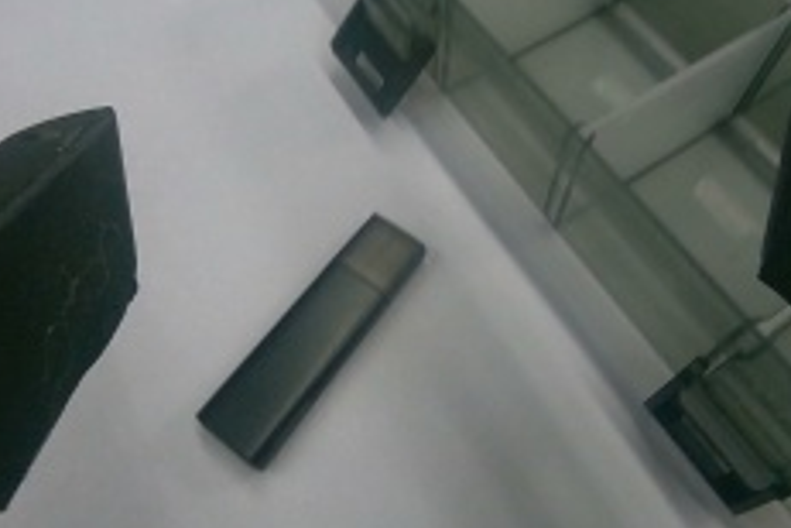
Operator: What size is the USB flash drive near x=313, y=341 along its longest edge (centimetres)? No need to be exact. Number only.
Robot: 6
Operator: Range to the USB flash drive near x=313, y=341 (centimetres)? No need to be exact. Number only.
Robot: 16
